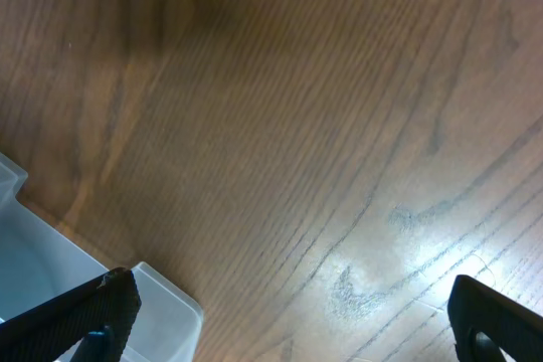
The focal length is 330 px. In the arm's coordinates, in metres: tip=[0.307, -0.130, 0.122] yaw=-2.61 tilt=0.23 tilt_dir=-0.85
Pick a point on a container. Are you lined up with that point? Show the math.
Container: at (30, 250)
Spot straight below the gripper: (298, 192)
Gap right in the picture ≈ -0.199 m
Gap up in the picture ≈ -0.049 m
Picture right, in the arm's axes = (cos(yaw), sin(yaw)) = (cos(-2.61), sin(-2.61)) = (-0.862, -0.507)
Picture up, in the arm's axes = (-sin(yaw), cos(yaw)) = (0.507, -0.862)
Move = gap right × picture right + gap up × picture up = -0.199 × (-0.862, -0.507) + (-0.049) × (0.507, -0.862) = (0.147, 0.143) m
Target = tip + move = (0.307, -0.130) + (0.147, 0.143) = (0.454, 0.013) m
Length of the move = √(0.147² + 0.143²) = 0.205 m
Lined up (within 0.02 m)? 0.205 ≥ 0.02, so no
